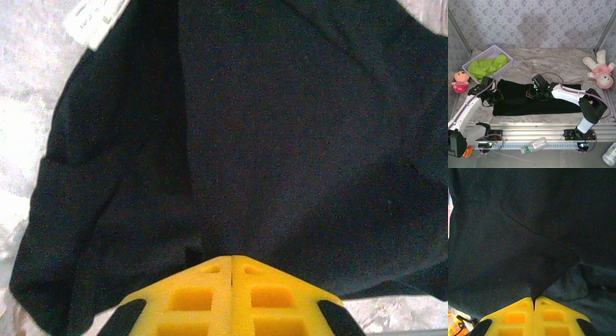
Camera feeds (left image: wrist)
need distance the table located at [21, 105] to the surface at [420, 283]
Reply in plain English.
My estimate is 38.2 centimetres.
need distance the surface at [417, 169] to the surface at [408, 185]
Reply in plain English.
My estimate is 1.9 centimetres.
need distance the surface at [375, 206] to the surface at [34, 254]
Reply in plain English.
My estimate is 24.9 centimetres.
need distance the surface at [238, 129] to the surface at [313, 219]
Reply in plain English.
My estimate is 9.7 centimetres.
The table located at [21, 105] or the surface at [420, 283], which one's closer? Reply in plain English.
The nearer one is the table located at [21, 105].
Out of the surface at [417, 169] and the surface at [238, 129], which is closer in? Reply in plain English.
The surface at [238, 129], by the look of it.
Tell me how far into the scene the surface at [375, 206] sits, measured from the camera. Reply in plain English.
Its depth is about 23.3 centimetres.
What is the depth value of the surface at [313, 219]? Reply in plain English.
Roughly 21.8 centimetres from the viewpoint.
